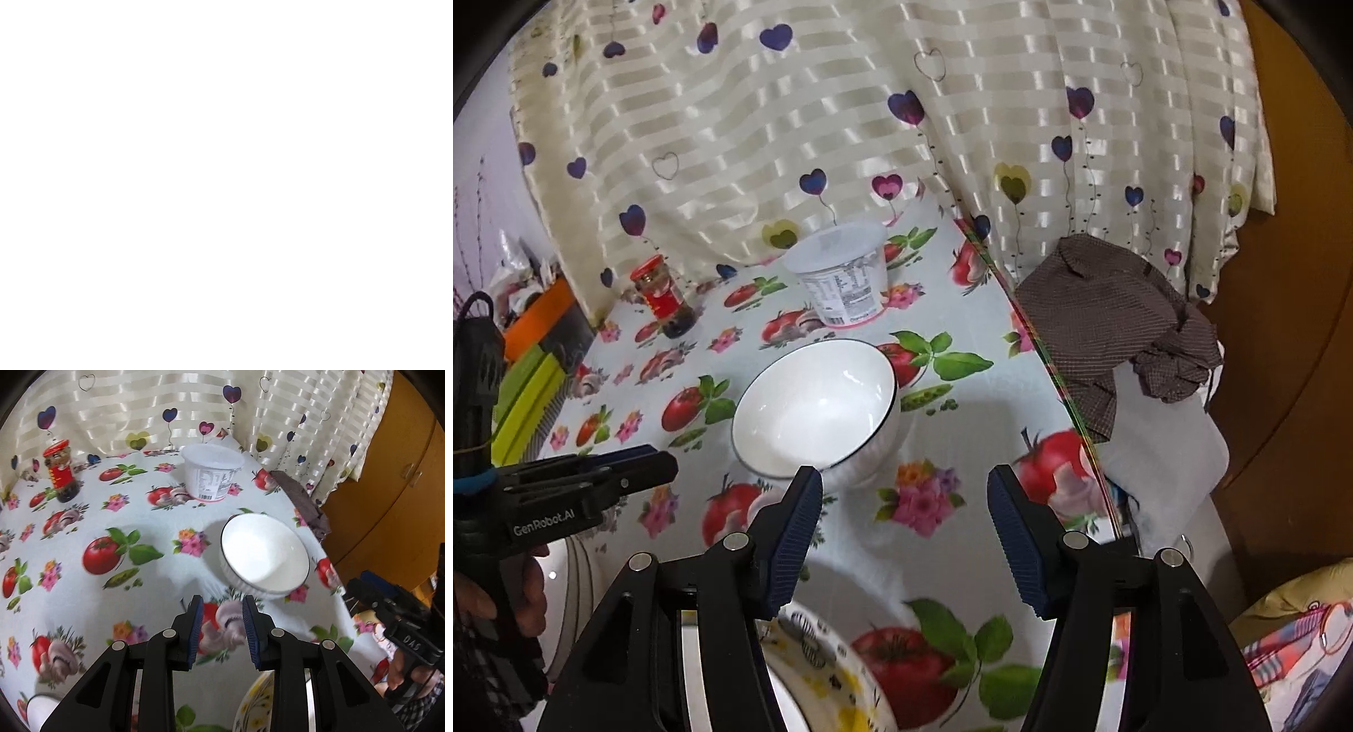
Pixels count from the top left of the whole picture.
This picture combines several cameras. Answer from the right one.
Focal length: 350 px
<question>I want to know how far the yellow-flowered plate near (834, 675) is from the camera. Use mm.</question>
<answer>around 132 mm</answer>
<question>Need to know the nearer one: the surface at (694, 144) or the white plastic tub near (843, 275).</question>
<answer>the white plastic tub near (843, 275)</answer>
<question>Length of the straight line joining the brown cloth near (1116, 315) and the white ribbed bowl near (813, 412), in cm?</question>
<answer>around 47.3 cm</answer>
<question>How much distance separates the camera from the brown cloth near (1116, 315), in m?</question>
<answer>around 0.466 m</answer>
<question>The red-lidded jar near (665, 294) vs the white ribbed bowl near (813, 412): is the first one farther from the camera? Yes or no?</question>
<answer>yes</answer>
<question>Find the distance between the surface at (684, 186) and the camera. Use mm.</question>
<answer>around 438 mm</answer>
